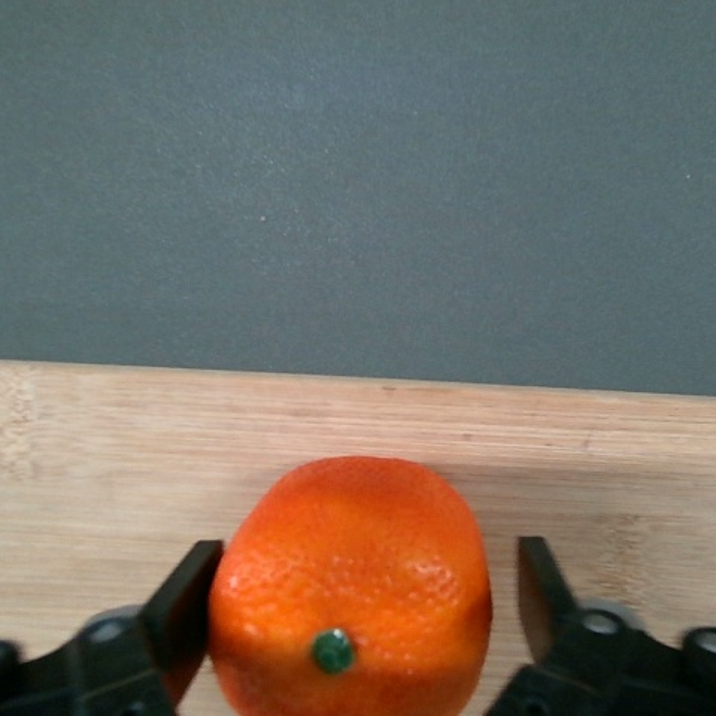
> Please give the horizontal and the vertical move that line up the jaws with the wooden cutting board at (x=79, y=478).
left by 9.2 cm and up by 2.6 cm
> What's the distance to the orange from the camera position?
approximately 11.6 cm
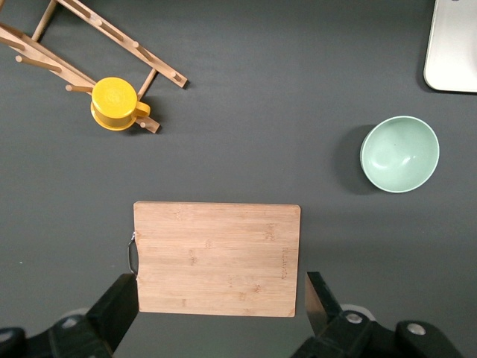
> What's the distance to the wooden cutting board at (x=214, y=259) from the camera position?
approximately 59.2 cm
